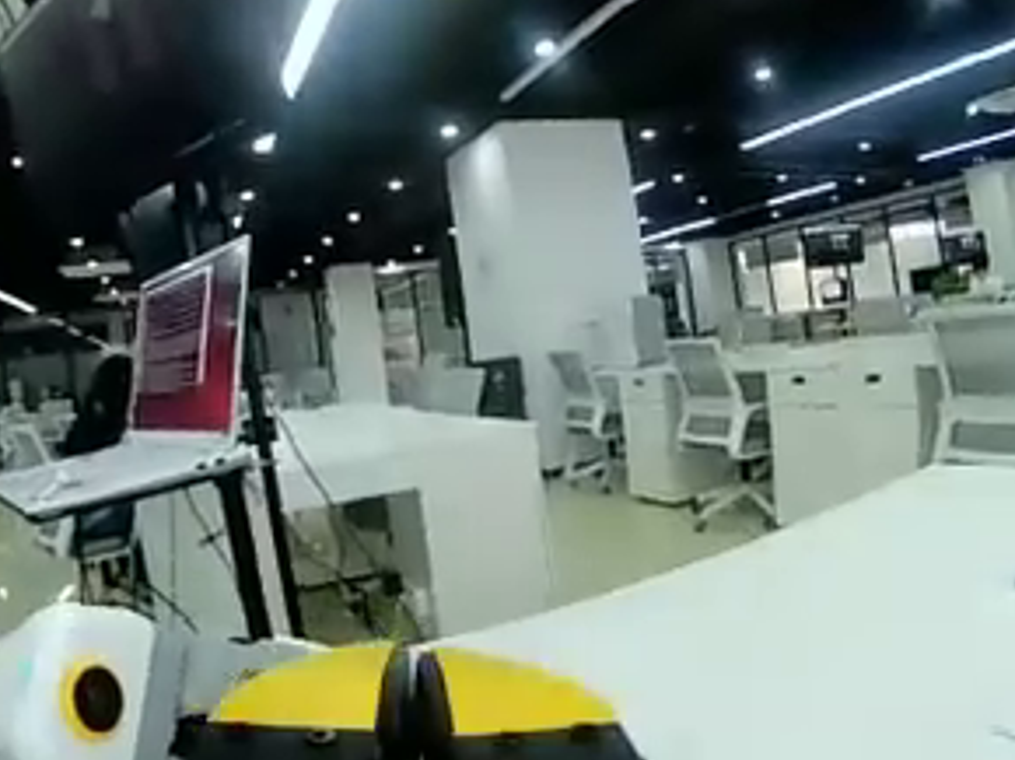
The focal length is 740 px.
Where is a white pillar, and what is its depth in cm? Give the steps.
Position in the image: (537, 190)
Edge pixels: (463, 304), (641, 281)
Apparent span = sqrt((641 - 463)^2 + (304 - 281)^2) = 179 px
Physical span ≈ 120.0 cm
Distance = focal length * physical span / apparent span = 740 * 120.0 / 179 = 496.1 cm
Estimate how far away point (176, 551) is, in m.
1.926
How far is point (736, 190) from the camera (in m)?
5.080
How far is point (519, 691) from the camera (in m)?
0.101
